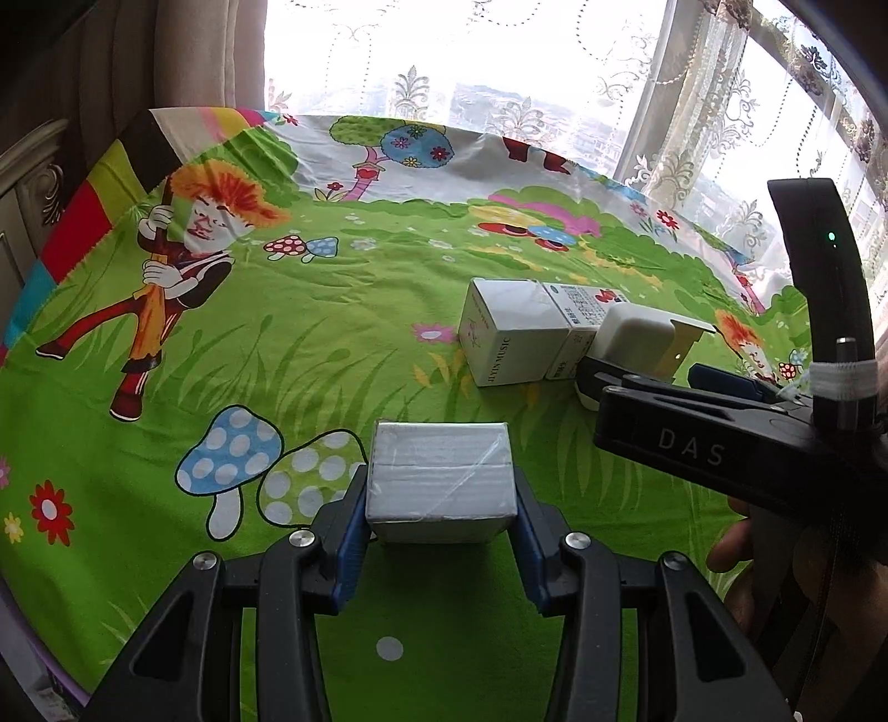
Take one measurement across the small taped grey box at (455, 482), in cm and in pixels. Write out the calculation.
Real span ≈ 4.3 cm
Opposite edges: (367, 482), (513, 483)
Span in pixels = √((513 - 367)² + (483 - 482)²) = 146 px
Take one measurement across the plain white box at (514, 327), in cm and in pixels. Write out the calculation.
Real span ≈ 5.4 cm
Opposite edges: (514, 280), (514, 382)
Span in pixels = 382 - 280 = 102 px
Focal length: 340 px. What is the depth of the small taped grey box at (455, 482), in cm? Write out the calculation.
Distance = focal length × real span / span in pixels = 340 × 4.3 / 146 = 10.0 cm
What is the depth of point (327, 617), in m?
0.10
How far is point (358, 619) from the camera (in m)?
0.10
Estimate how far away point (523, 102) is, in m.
0.37
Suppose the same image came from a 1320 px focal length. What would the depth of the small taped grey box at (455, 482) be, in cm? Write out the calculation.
Distance = focal length × real span / span in pixels = 1320 × 4.3 / 146 = 38.9 cm
